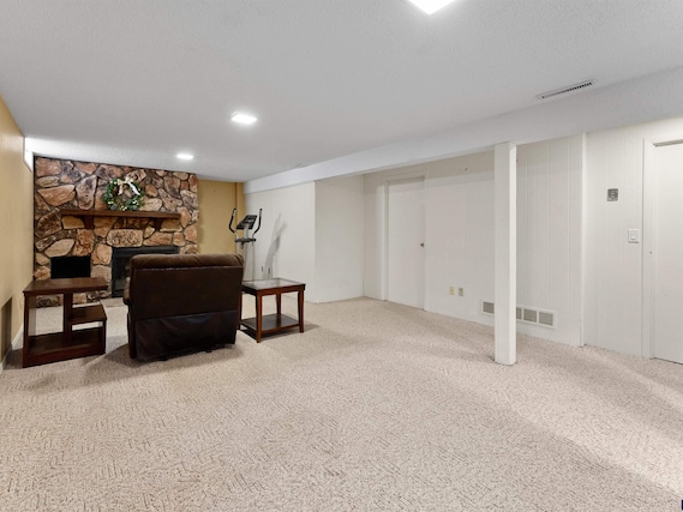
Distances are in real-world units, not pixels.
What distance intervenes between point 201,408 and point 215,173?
4.72m

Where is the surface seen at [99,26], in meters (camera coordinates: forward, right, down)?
(1.75, -1.21, -1.14)

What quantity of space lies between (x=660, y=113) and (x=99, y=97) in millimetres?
3853

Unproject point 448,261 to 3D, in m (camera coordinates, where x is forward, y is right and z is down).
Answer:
(4.69, 1.39, 0.08)

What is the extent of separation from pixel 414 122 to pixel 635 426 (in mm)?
2659

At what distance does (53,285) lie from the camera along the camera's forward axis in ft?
9.77

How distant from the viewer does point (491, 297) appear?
4.20m

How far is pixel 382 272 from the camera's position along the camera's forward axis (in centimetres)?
573

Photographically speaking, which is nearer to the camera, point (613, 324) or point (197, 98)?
point (197, 98)

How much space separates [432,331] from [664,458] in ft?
7.49

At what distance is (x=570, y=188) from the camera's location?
3.52 metres

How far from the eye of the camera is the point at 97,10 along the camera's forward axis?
1.62 metres

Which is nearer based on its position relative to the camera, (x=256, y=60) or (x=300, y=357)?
(x=256, y=60)

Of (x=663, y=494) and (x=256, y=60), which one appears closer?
(x=663, y=494)

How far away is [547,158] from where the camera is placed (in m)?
3.66

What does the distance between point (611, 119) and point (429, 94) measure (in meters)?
1.23

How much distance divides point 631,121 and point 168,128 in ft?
12.4

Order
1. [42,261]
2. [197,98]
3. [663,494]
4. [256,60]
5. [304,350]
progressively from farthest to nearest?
[42,261]
[304,350]
[197,98]
[256,60]
[663,494]

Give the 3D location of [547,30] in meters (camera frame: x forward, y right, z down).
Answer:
(1.79, 1.02, -1.12)

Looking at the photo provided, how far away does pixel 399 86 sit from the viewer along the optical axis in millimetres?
2474

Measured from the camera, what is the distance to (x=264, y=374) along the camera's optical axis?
275cm

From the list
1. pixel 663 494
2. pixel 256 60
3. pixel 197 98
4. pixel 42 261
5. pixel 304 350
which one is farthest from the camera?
pixel 42 261

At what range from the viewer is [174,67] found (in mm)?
2185
